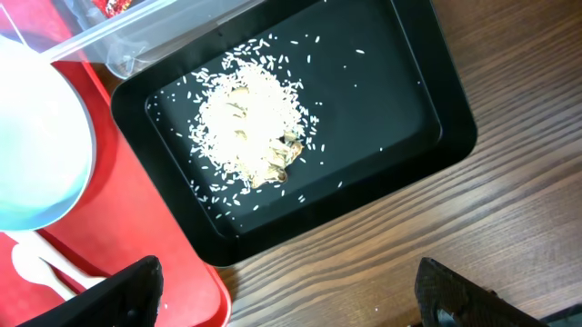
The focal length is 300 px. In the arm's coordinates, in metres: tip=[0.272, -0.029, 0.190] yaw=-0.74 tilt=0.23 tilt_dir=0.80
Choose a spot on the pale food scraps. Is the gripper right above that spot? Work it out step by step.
Pale food scraps: at (250, 127)
Where the gripper would land: (288, 159)
Gap right in the image ~ -0.035 m
Gap up in the image ~ 0.031 m
Image right, in the arm's axes = (cos(yaw), sin(yaw)) = (cos(-0.74), sin(-0.74)) = (0.738, -0.674)
Image up, in the arm's axes = (-sin(yaw), cos(yaw)) = (0.674, 0.738)
Move = gap right * image right + gap up * image up = -0.035 * (0.738, -0.674) + 0.031 * (0.674, 0.738) = (-0.005, 0.046) m
Goal = tip + move = (0.272, -0.029) + (-0.005, 0.046) = (0.267, 0.017) m
Length of the move = sqrt((-0.005)**2 + 0.046**2) = 0.046 m
Lined up (within 0.02 m)? 0.046 >= 0.02, so no
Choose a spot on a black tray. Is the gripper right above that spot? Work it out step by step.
Black tray: at (391, 91)
Where the gripper would land: (288, 159)
Gap right in the image ~ 0.096 m
Gap up in the image ~ 0.064 m
Image right, in the arm's axes = (cos(yaw), sin(yaw)) = (cos(-0.74), sin(-0.74)) = (0.738, -0.674)
Image up, in the arm's axes = (-sin(yaw), cos(yaw)) = (0.674, 0.738)
Move = gap right * image right + gap up * image up = 0.096 * (0.738, -0.674) + 0.064 * (0.674, 0.738) = (0.114, -0.017) m
Goal = tip + move = (0.272, -0.029) + (0.114, -0.017) = (0.386, -0.046) m
Length of the move = sqrt(0.114**2 + (-0.017)**2) = 0.115 m
Lined up (within 0.02 m)? 0.115 >= 0.02, so no
